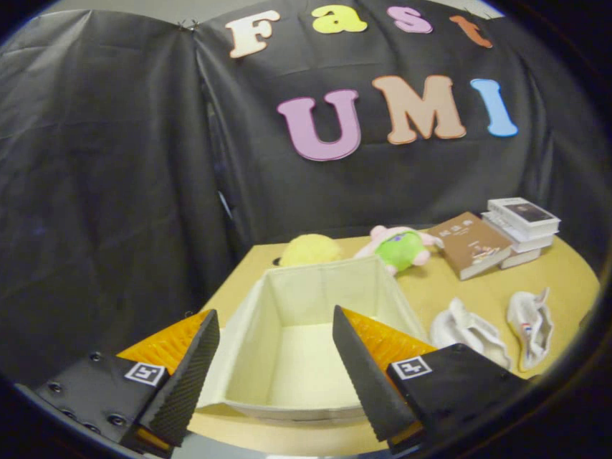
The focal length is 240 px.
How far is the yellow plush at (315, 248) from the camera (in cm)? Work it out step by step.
Real span ≈ 14.2 cm
Opposite edges: (283, 252), (339, 246)
Apparent span = √((339 − 283)² + (252 − 246)²) = 56 px
Depth = focal length × real span / apparent span = 240 × 14.2 / 56 = 60.9 cm
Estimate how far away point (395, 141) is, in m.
0.776
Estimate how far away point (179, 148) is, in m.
0.815
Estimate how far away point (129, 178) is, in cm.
60.2
